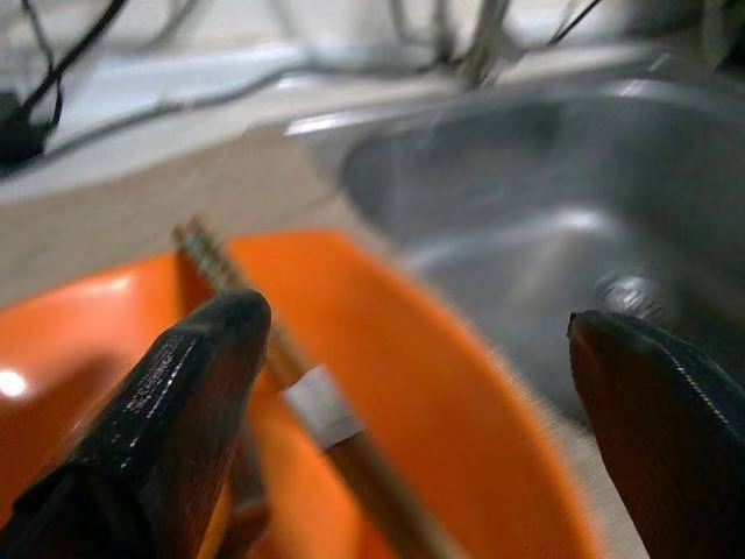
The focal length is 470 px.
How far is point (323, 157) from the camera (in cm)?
36.3
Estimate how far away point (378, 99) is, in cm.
43.5
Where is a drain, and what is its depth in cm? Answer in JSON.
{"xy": [637, 296], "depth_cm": 54.5}
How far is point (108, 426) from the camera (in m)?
0.060
